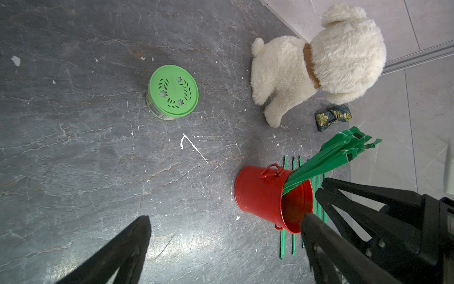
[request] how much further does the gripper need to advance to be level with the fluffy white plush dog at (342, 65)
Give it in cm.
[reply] 22.1
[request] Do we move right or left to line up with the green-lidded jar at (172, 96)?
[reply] left
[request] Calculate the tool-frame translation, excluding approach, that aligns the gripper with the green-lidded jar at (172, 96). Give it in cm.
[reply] left by 7.3 and up by 3.5
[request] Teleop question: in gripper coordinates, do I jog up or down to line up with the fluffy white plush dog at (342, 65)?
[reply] up
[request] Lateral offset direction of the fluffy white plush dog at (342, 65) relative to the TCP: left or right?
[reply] right
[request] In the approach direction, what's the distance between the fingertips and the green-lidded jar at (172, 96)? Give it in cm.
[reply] 15.4
